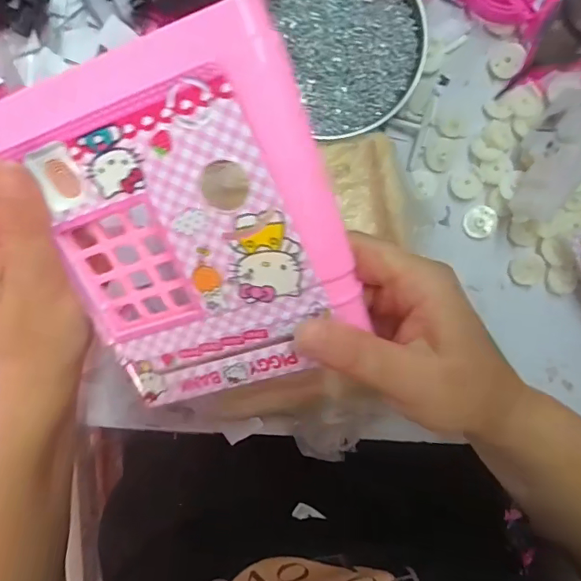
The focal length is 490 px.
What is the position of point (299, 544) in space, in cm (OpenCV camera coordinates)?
(0.7, 20.7, 39.6)

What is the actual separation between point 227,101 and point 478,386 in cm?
16.3

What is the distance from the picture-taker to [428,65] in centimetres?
36.7

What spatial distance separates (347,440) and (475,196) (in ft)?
0.654

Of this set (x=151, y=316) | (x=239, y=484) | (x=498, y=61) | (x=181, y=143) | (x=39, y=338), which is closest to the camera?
(x=181, y=143)

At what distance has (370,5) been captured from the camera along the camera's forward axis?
13.90 inches

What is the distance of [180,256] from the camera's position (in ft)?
0.722

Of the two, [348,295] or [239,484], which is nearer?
[348,295]

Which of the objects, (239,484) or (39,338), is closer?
(39,338)

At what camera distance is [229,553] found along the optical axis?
39.9cm

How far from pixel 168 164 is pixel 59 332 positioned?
95mm

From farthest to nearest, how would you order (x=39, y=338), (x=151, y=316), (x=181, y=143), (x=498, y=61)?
(x=498, y=61)
(x=151, y=316)
(x=39, y=338)
(x=181, y=143)

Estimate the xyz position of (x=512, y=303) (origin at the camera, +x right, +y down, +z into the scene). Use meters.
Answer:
(0.166, 0.010, 0.379)

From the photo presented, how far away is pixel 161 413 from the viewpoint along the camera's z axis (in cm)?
36.5

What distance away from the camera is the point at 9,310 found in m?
0.213

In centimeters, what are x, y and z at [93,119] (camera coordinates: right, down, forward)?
(-8.0, -6.9, 19.8)

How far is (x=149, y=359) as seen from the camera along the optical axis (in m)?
0.246

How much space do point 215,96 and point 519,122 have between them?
273 mm

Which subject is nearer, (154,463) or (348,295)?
(348,295)

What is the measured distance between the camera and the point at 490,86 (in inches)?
14.80

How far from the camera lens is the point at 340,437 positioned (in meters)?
0.338

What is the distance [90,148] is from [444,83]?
27.4cm

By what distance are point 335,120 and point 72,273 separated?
218 mm
